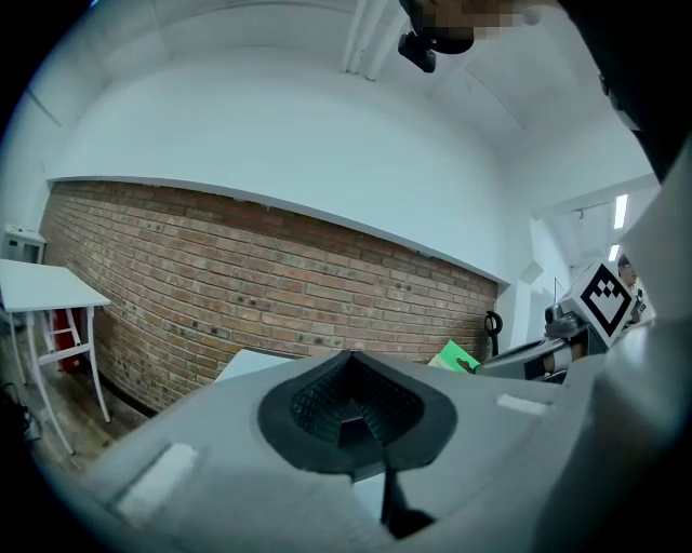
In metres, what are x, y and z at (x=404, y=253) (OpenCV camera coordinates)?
(0.332, -0.114, 0.917)

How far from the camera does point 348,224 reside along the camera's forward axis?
74.1 cm

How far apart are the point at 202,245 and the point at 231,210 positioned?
22.4 cm

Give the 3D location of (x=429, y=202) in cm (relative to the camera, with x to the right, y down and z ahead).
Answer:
(46.8, -40.2, 83.5)

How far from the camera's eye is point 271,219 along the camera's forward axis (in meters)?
0.728

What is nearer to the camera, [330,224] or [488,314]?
[330,224]

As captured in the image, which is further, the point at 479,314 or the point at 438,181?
the point at 479,314

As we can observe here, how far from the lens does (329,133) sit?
695 millimetres

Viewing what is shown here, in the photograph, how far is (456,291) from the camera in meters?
1.020

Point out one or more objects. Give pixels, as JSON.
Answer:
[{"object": "green box", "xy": [455, 358]}]

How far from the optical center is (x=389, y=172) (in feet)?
2.536

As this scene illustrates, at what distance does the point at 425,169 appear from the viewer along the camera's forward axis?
2.800 feet

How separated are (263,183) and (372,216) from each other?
0.504m

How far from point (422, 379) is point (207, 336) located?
0.909m

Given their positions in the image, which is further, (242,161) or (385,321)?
(385,321)

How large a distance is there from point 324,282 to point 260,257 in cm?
32.7

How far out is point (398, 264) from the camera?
0.898 m

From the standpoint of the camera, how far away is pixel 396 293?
881mm
